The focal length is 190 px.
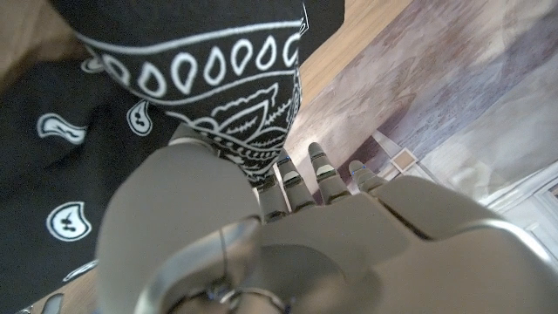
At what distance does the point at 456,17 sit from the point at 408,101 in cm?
12.8

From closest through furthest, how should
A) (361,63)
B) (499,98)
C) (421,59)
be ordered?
(499,98) < (421,59) < (361,63)

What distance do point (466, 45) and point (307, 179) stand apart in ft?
0.975

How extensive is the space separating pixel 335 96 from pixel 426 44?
14.9 cm

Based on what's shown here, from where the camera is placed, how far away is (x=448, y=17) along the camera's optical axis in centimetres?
29.4

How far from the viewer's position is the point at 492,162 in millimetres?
255

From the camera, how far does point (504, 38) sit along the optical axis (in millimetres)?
261

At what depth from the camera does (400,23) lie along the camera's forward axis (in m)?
0.324

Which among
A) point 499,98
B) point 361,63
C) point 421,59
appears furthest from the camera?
point 361,63

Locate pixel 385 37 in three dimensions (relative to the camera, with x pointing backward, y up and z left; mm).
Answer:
(-332, 197, -191)

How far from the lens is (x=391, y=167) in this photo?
0.997 feet

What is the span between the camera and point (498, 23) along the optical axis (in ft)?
0.873

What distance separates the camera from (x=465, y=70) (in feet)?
0.902

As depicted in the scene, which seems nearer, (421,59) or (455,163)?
(455,163)

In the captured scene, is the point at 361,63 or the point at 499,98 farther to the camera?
the point at 361,63

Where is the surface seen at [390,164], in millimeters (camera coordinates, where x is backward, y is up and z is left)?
(-306, -4, -182)

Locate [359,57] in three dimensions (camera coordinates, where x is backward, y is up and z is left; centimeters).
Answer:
(-35.0, 17.4, -15.3)

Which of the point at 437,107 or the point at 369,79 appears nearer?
the point at 437,107

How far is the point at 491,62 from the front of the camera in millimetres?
263

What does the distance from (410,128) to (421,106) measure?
3.3cm

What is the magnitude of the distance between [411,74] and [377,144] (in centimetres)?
11.2

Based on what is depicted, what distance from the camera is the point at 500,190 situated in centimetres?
25.1

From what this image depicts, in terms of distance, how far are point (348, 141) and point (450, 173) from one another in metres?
0.145
